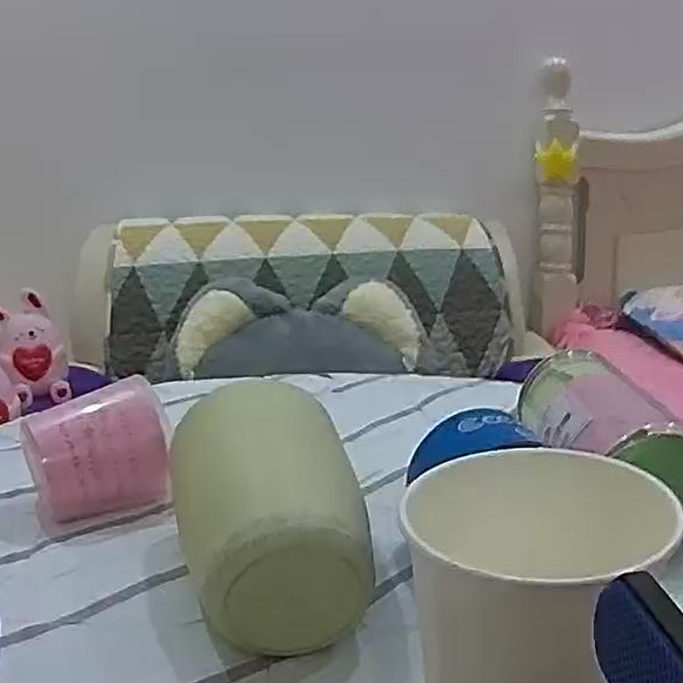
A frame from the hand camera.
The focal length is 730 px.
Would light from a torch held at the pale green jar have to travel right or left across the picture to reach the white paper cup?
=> right
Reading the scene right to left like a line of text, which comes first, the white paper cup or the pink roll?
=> the white paper cup
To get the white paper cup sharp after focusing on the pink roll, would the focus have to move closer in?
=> yes
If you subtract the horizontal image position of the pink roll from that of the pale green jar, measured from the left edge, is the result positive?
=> yes
